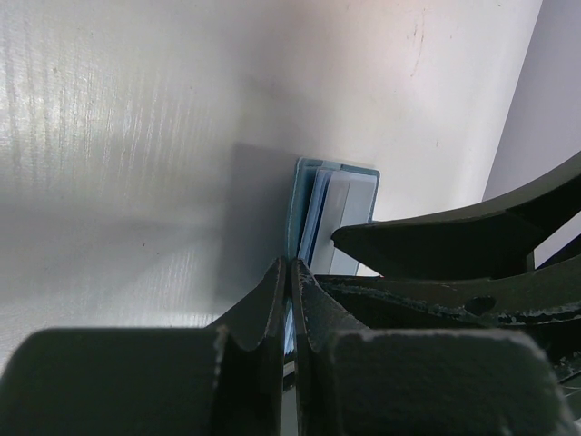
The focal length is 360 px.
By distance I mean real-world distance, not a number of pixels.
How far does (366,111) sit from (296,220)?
0.10 metres

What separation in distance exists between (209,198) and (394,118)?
0.597 feet

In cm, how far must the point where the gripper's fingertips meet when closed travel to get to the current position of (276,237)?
4.7

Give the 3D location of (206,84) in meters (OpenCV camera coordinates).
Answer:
(-0.033, -0.052, 0.134)

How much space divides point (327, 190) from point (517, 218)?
90 mm

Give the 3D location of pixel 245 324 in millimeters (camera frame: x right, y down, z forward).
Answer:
(-11, 23, 79)

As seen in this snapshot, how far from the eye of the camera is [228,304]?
0.18m

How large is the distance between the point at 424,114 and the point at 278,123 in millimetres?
202

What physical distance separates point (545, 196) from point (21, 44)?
17.8 cm

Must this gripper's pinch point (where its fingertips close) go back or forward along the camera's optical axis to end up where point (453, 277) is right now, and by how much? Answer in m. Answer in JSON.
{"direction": "forward", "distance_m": 0.025}

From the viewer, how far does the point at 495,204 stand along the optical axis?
157 mm

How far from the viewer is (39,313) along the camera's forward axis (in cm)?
10.9

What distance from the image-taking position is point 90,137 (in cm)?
10.6

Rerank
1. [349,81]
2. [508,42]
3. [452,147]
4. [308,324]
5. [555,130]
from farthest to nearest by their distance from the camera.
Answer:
1. [555,130]
2. [508,42]
3. [452,147]
4. [349,81]
5. [308,324]

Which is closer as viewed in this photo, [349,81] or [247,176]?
[247,176]

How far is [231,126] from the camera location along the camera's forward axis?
0.15m

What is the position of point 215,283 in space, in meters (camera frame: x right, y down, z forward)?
(-0.036, 0.028, 0.167)

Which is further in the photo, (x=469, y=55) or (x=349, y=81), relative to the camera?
(x=469, y=55)

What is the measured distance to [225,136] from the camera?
14.7cm

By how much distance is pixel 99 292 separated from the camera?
122 millimetres

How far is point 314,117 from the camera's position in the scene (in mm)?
193

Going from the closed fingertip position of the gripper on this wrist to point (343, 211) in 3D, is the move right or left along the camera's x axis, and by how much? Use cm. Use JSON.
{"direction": "right", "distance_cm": 3.3}

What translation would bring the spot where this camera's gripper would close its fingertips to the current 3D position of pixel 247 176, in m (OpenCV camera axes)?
(-0.019, -0.039, 0.015)

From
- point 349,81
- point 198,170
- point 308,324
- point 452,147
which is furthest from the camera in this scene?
point 452,147

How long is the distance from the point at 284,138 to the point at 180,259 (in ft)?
0.25

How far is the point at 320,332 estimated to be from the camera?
74mm

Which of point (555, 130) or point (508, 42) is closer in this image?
point (508, 42)
